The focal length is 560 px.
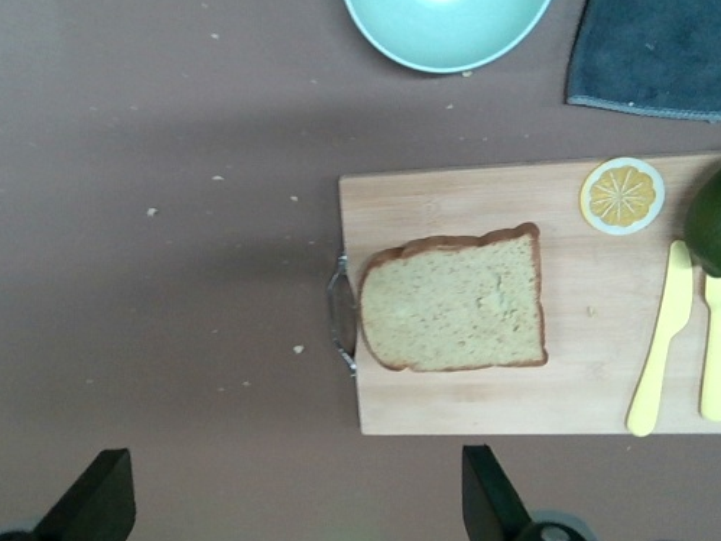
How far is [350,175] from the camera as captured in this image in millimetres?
433

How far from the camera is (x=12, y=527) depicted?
2.009 feet

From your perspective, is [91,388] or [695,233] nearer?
[695,233]

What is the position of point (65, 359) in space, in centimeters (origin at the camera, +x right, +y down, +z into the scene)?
(-28.1, 8.5, 52.2)

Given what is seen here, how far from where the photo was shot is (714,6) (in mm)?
372

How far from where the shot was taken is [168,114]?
42.8cm

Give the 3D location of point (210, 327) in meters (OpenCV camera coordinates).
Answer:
(-0.135, 0.051, 0.497)

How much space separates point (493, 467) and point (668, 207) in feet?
1.155

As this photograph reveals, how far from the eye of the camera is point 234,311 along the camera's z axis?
0.489 meters

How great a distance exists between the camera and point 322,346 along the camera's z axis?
0.496 meters

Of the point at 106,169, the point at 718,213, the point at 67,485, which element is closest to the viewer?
the point at 718,213

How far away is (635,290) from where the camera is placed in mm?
442

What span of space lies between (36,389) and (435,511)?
40.8 centimetres

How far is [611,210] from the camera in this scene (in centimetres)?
41.8

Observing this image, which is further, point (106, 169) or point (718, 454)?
point (718, 454)

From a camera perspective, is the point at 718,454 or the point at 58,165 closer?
the point at 58,165

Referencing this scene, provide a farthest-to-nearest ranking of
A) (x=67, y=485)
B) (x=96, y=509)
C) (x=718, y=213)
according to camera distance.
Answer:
(x=67, y=485), (x=718, y=213), (x=96, y=509)

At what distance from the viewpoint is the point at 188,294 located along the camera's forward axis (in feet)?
1.593

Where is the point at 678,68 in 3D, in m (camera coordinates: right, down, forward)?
(0.219, -0.139, 0.388)

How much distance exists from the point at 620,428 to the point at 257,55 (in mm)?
428

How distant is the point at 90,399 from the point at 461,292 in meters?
0.373

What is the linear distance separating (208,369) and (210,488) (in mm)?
140

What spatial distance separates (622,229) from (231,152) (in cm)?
30.3
